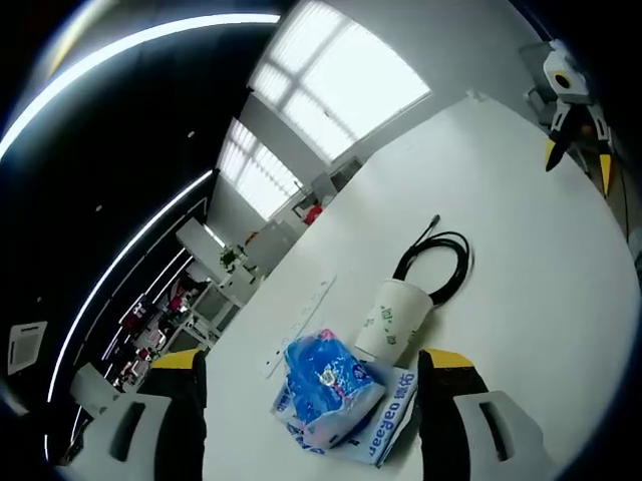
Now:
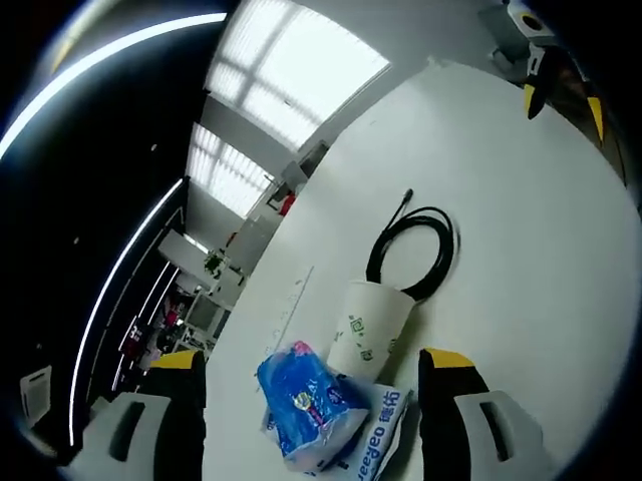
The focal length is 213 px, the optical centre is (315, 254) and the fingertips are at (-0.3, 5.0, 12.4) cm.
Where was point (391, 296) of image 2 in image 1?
[417, 294]
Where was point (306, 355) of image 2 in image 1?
[332, 340]
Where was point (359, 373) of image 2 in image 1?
[383, 355]
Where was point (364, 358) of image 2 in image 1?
[389, 342]
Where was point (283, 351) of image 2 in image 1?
[312, 335]
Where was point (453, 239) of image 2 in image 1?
[469, 259]
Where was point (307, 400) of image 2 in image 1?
[331, 377]
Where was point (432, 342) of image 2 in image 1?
[444, 338]
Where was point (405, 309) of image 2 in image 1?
[425, 309]
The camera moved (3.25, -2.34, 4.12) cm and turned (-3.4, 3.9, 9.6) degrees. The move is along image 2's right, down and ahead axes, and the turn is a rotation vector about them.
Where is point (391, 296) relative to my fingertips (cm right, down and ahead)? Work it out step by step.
Match in image 1: (417, 294)
Lens distortion: small
Without the rotation = (417, 294) rotated by (3.4, -3.9, -9.6) degrees = (403, 264)
Disparity in y = 264 - 296 = -32 px
Pixels from centre = 264 - 254 = 10 px
Depth = (focal length * move down - pixels from centre * move ahead) / disparity = (213 * (-2.34) - 10 * 4.12) / (-32) = (-498.42 - 41.2) / (-32) = -539.62 / (-32) = 16.9 cm
Right of the camera ≈ 6.3 cm
Down from the camera ≈ 3.4 cm
From the fingertips = (right, down, depth) - fingertips = (6.3, 3.4, 16.9) - (-0.3, 5.0, 12.4) = (6.6, -1.6, 4.5) cm
Between the fingers? no
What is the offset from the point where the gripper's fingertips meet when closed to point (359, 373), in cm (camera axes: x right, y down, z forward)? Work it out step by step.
Match in image 1: (383, 355)
Lens distortion: too large to triangulate
Estimated depth ≈ 16.0 cm
Right of the camera ≈ 3.7 cm
Down from the camera ≈ 10.2 cm
From the fingertips = (right, down, depth) - fingertips = (3.7, 10.2, 16.0) - (-0.3, 5.0, 12.4) = (4.0, 5.2, 3.6) cm
Between the fingers? no
